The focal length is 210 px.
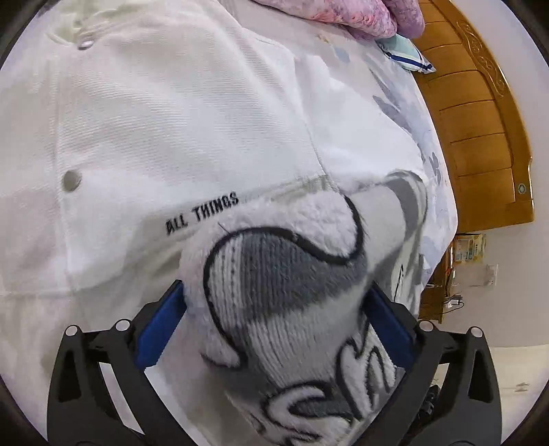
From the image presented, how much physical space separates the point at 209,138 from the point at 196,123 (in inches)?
0.59

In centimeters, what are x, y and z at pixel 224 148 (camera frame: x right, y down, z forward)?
(-3.5, -5.6, 14.7)

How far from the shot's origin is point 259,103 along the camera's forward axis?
16.3 cm

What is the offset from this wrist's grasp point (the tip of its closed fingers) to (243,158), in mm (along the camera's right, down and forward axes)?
(-22, -84, 25)

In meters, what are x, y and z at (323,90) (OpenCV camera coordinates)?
(0.072, -0.187, 0.248)

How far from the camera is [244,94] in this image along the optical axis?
6.05 inches

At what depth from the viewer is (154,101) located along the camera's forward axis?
0.12 metres

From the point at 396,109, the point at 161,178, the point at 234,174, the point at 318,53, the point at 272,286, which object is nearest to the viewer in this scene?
the point at 272,286

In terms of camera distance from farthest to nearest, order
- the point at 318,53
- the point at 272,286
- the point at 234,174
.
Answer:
1. the point at 318,53
2. the point at 234,174
3. the point at 272,286

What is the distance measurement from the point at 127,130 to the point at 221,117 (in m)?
0.07

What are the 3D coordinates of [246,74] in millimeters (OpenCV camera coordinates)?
(-23, -132, 153)

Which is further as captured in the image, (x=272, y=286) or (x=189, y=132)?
(x=189, y=132)

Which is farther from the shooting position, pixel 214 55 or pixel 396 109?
pixel 396 109

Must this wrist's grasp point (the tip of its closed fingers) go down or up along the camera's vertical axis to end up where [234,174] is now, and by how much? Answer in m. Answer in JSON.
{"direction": "up", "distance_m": 0.071}

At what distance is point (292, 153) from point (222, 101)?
76 millimetres

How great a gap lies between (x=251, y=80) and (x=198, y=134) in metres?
0.08

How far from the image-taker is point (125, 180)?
0.11m

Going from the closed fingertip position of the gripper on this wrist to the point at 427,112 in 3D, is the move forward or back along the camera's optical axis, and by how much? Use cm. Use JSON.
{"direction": "forward", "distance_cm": 58.4}

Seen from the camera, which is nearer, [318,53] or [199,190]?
[199,190]

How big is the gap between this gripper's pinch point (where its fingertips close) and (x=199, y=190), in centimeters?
7.6

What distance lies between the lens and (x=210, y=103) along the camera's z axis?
0.452 ft

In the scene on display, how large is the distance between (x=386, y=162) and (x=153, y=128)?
13.78 inches

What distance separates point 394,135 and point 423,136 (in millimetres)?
421

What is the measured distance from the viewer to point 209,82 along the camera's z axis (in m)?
0.14

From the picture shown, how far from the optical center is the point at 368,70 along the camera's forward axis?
400 millimetres

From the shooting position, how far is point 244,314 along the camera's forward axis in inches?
3.55

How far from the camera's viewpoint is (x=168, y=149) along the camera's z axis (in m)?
0.12
